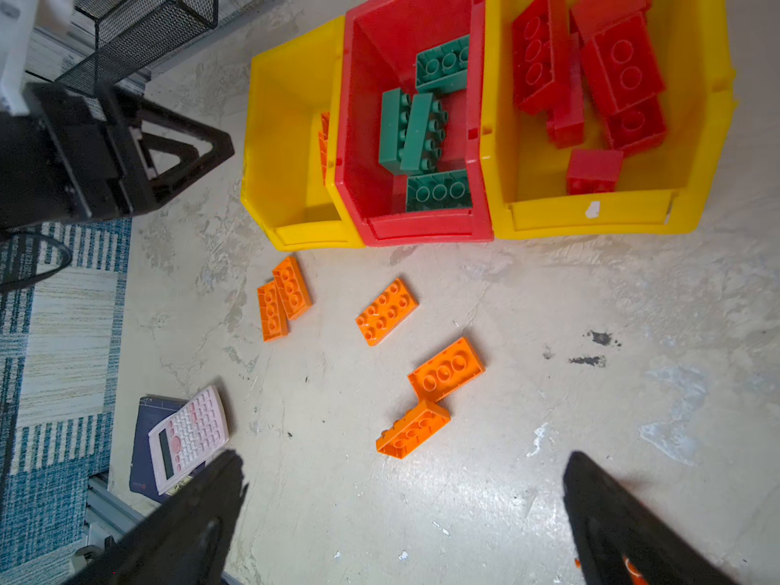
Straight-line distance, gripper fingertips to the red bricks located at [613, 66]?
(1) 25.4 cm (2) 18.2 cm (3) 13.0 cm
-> 1
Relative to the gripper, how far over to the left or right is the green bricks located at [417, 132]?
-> 1.6 cm right
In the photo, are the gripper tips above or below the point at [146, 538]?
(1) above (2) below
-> 1
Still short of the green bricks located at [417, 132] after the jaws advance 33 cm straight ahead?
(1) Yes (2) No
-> 2
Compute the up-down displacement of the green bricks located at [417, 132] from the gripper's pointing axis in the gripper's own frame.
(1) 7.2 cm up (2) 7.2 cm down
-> 1
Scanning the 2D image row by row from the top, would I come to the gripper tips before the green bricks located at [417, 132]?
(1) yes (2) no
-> 2
